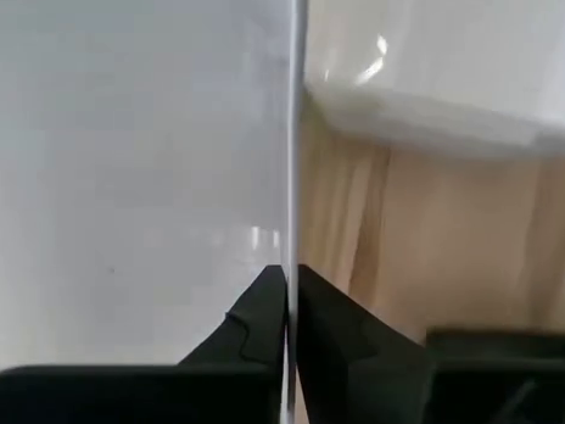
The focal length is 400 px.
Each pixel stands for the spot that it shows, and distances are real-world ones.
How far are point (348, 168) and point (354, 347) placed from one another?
7.42 inches

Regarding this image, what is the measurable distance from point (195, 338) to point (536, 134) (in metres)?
0.233

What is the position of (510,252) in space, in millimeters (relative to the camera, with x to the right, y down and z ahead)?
(131, 24, 235)

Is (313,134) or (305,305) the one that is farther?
(313,134)

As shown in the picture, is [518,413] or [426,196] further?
[426,196]

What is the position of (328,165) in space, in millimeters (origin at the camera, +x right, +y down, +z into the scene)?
(28, -29, 245)

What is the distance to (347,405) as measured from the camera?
0.063 meters

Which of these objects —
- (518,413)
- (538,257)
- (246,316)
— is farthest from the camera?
(538,257)

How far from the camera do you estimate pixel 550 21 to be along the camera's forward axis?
0.768ft

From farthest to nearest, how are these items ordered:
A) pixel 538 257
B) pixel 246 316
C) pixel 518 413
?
1. pixel 538 257
2. pixel 246 316
3. pixel 518 413

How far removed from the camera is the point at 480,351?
0.225 meters

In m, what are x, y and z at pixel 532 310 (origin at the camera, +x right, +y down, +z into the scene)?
(0.143, 0.056, 0.234)

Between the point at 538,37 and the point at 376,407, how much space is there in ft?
0.846

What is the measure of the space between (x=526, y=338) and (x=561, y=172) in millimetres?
95

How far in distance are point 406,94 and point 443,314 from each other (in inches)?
5.22

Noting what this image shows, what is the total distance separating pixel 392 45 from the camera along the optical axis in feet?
0.793

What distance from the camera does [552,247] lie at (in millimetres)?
233

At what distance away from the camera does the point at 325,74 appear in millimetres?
246

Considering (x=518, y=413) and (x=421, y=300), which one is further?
(x=421, y=300)

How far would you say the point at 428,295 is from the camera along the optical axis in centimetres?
24.0

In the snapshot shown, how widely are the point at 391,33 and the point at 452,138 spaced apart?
0.238 ft

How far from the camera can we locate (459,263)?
23.8cm

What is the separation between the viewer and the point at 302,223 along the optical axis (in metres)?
0.246
